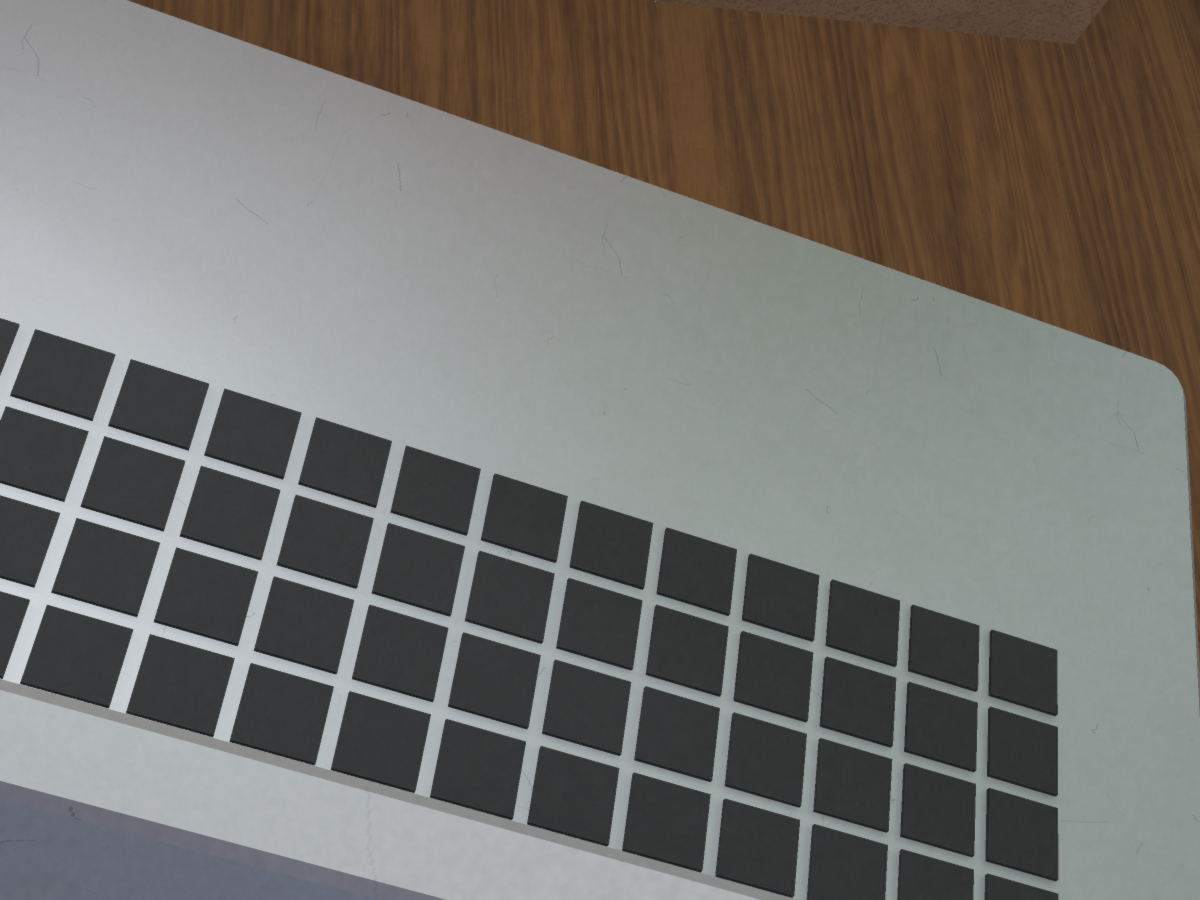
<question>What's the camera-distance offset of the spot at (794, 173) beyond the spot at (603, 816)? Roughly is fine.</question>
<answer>around 128 millimetres</answer>
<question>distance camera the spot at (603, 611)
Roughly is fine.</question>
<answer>around 402 millimetres</answer>
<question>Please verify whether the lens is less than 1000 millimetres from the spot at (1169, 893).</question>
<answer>yes</answer>
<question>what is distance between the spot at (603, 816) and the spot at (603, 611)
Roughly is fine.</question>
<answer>around 44 millimetres</answer>
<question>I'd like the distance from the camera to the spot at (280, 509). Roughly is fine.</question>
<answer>around 390 millimetres</answer>
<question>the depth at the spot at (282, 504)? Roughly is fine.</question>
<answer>around 391 millimetres</answer>
